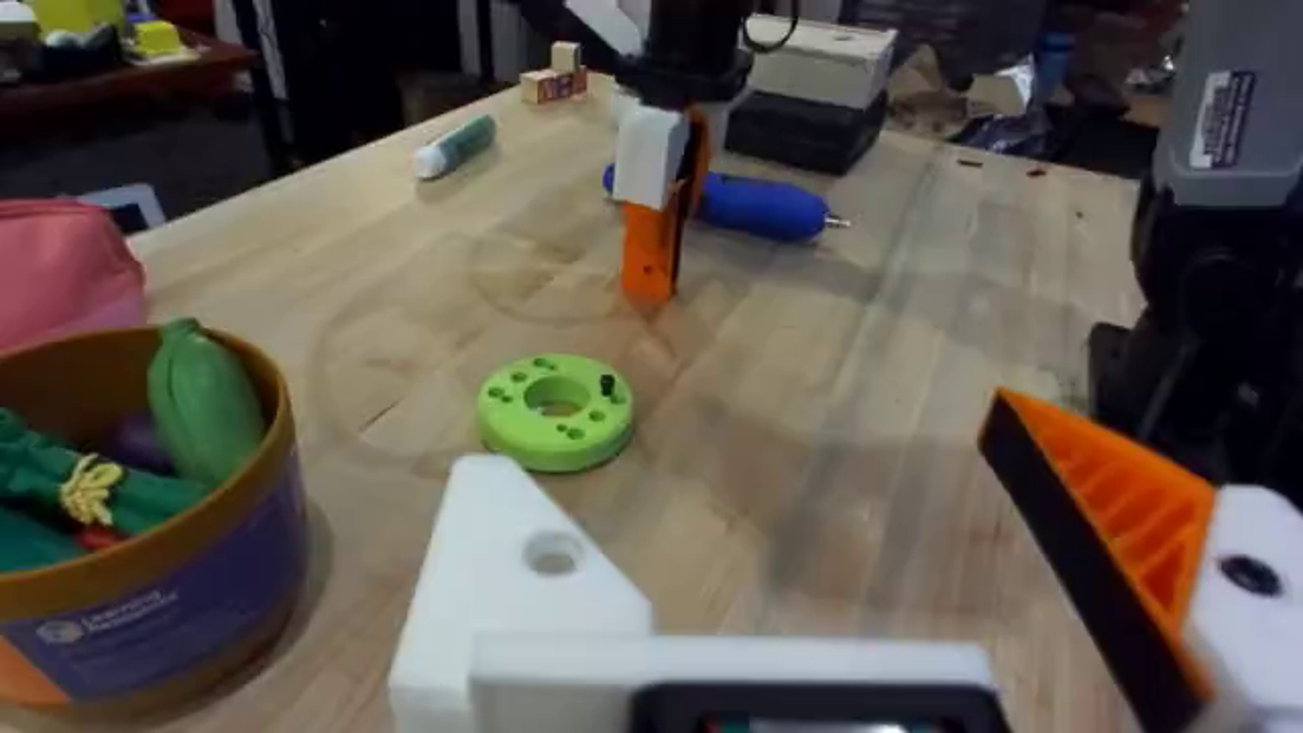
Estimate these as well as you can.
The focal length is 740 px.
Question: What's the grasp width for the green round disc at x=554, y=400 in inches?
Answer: Around 3.3 inches

